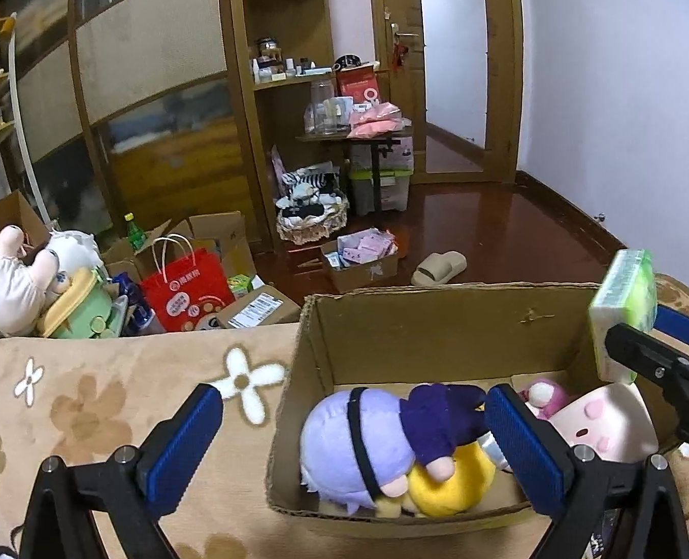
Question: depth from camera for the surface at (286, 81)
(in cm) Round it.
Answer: 90

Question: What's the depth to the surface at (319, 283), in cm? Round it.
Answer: 111

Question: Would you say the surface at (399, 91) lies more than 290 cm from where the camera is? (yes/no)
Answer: No

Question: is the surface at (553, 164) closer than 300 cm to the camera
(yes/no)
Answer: Yes

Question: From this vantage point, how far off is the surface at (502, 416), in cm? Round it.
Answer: 8

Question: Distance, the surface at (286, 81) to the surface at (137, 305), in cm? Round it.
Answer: 84

